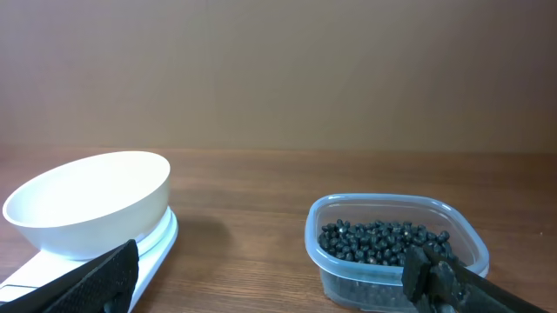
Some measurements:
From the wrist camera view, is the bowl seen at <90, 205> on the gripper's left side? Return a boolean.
True
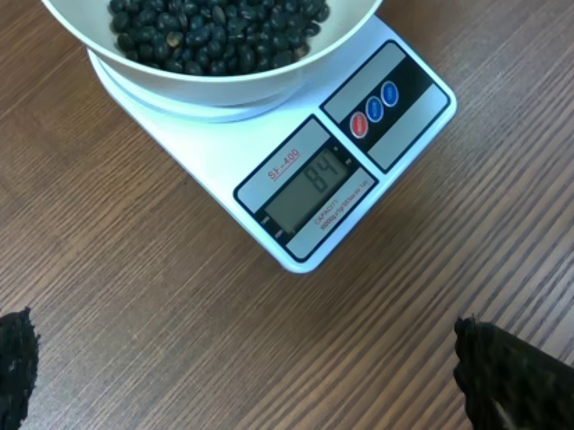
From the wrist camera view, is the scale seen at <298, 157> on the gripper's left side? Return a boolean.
False
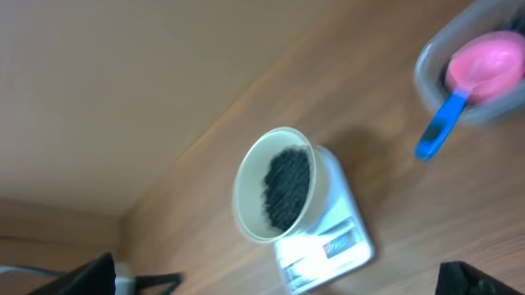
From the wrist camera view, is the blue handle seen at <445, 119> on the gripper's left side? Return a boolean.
False
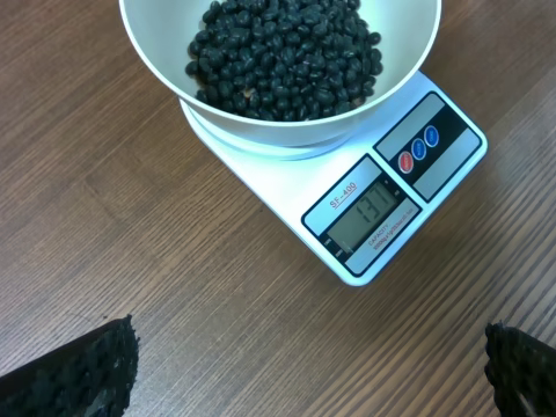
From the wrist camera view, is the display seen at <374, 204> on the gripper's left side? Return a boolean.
False
